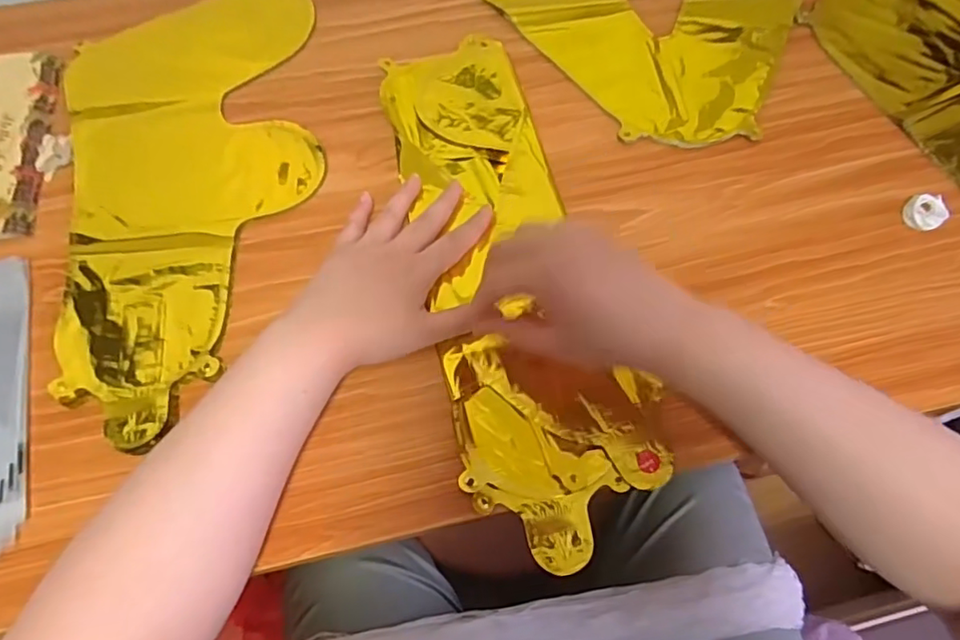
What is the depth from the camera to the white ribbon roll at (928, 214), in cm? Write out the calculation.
Edge pixels: (901, 213), (950, 213)
Real span across the line of sight ~ 3.8 cm
Span in the image = 950 - 901 = 49 px
Focal length ~ 580 px
Distance from the camera = focal length * real span / span in the image = 580 * 3.8 / 49 = 45.0 cm
